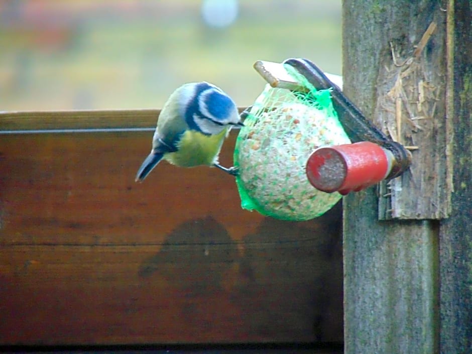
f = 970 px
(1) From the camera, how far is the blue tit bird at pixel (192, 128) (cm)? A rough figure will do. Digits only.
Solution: 69
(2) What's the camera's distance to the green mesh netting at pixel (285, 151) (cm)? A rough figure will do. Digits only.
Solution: 49
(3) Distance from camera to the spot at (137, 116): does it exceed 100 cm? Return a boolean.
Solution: False
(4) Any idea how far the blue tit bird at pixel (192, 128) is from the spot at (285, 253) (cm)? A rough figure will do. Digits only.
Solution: 17
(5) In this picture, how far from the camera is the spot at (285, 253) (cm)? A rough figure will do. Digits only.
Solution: 55
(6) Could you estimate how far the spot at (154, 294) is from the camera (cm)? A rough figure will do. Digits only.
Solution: 55
